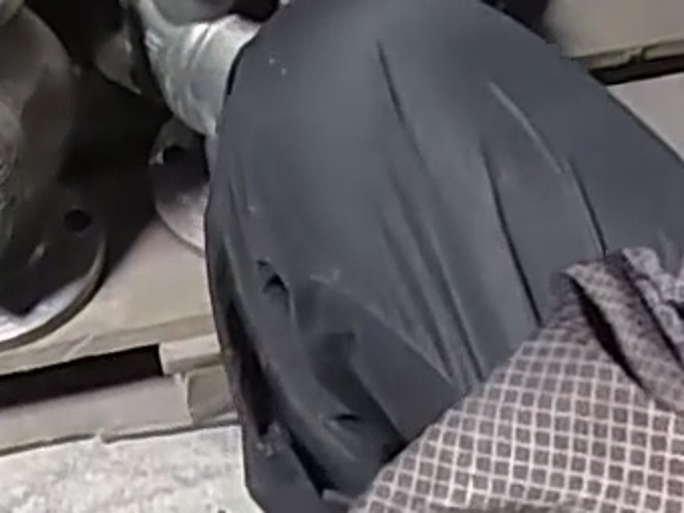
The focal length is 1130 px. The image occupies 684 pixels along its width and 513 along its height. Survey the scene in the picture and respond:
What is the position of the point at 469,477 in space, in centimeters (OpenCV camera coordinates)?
(2.5, 4.4, 23.4)

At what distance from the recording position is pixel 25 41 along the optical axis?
61.2cm

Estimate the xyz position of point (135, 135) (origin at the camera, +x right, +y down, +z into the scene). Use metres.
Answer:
(-0.154, -0.090, 0.827)

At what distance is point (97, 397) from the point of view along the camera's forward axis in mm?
831

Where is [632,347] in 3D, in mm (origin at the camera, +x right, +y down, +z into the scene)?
(64, 20, 267)

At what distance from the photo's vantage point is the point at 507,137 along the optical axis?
1.344 ft

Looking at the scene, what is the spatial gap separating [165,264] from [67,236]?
2.76 inches

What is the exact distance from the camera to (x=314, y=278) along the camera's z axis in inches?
17.39

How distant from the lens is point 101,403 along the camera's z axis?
0.832 meters

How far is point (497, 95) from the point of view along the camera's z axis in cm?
41.0

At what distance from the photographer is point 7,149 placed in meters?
0.613

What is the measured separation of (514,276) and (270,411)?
0.190 meters

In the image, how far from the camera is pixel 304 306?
446 millimetres

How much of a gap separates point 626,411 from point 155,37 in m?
0.499

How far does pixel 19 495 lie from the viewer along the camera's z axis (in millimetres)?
813

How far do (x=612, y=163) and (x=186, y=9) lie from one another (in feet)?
0.938
